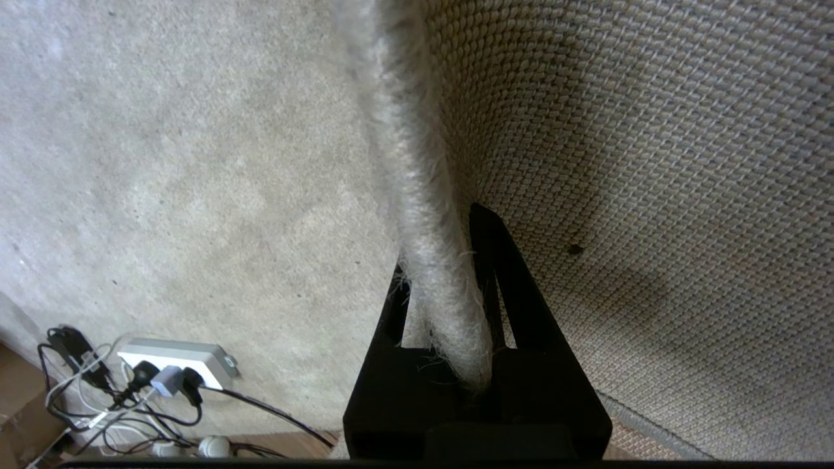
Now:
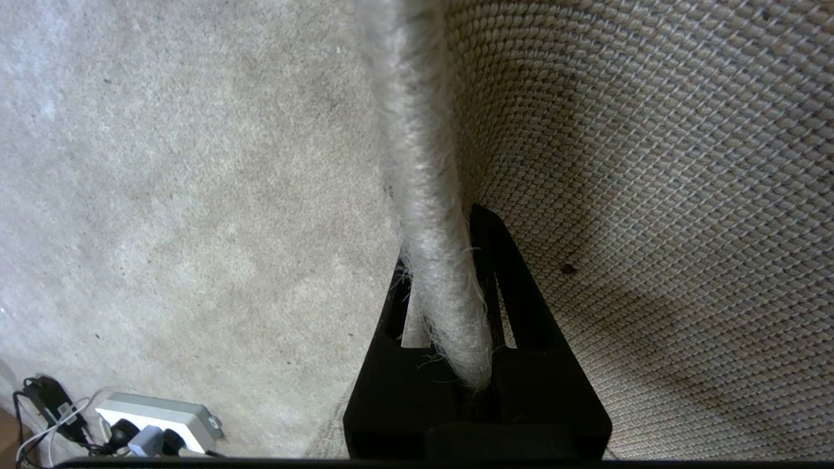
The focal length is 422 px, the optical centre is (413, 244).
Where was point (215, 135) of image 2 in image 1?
[221, 65]
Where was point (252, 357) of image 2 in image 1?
[264, 293]
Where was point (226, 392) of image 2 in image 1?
[240, 330]
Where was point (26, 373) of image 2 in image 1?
[49, 325]
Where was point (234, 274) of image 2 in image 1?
[244, 208]
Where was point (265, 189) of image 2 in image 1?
[272, 118]
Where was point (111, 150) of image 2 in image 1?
[120, 88]
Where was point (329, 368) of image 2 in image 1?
[337, 298]
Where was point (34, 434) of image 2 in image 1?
[59, 382]
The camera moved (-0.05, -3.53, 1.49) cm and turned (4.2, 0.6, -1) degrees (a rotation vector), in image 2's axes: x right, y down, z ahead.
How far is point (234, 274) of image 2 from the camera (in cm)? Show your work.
Same point in image 1: (244, 208)
Lens distortion: small
Corrected for the turn = (244, 208) rotated by (-4.2, -0.6, 1) degrees = (240, 236)
Disparity in y = 236 - 274 = -38 px
Pixels from centre = 236 - 244 = -8 px
Depth = (focal length × move down - pixels from centre × move ahead) / disparity = (422 × (-3.53) - (-8) × 1.49) / (-38) = (-1489.66 - (-11.92)) / (-38) = -1477.74 / (-38) = 38.9 cm
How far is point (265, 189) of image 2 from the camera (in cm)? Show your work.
Same point in image 1: (272, 118)
Lens distortion: small
Corrected for the turn = (272, 118) rotated by (-4.2, -0.6, 1) degrees = (272, 148)
Disparity in y = 148 - 189 = -41 px
Pixels from centre = 148 - 244 = -96 px
Depth = (focal length × move down - pixels from centre × move ahead) / disparity = (422 × (-3.53) - (-96) × 1.49) / (-41) = (-1489.66 - (-143.04)) / (-41) = -1346.62 / (-41) = 32.8 cm
